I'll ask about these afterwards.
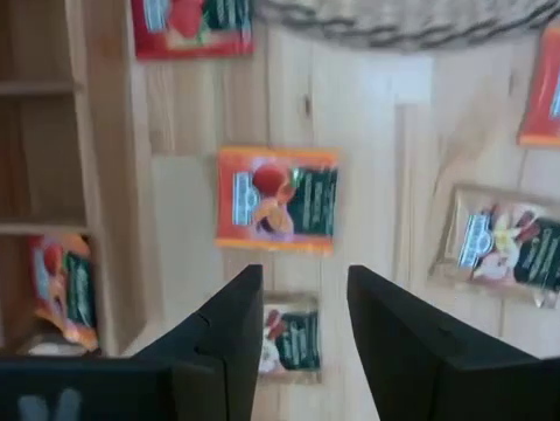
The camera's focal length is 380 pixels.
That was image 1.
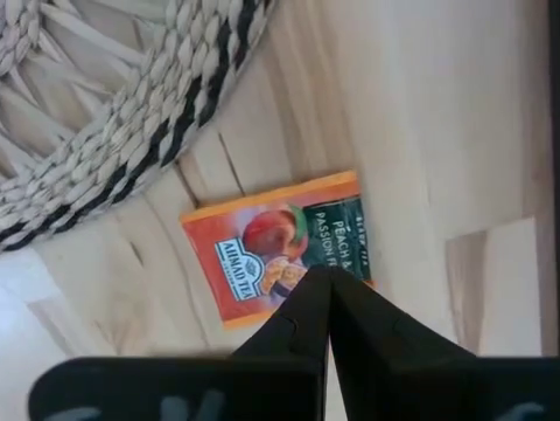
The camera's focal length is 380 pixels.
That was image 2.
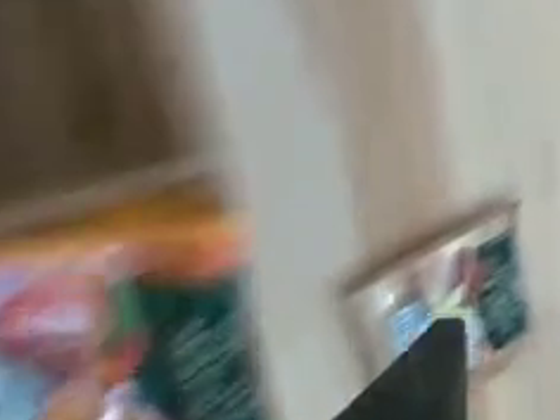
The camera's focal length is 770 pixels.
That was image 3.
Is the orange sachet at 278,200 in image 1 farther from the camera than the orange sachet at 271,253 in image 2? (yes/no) yes
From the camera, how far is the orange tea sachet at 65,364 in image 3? ~15.8 centimetres
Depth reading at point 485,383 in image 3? ~27.6 centimetres
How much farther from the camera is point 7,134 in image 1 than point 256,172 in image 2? 7.0 centimetres
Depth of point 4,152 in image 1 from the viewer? ~21.7 centimetres
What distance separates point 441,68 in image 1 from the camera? ~21.9 centimetres
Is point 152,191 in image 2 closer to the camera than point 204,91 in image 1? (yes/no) yes
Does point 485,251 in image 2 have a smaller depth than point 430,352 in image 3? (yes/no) no
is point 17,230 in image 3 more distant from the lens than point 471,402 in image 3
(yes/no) no
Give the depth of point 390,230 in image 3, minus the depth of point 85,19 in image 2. 12.0 centimetres
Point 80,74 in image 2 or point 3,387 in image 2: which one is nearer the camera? point 80,74 in image 2
